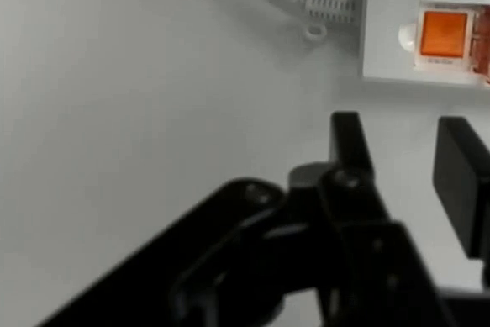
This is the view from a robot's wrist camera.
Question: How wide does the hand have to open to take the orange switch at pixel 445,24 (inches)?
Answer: 0.8 in

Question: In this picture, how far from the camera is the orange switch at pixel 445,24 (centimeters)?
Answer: 29.8 cm

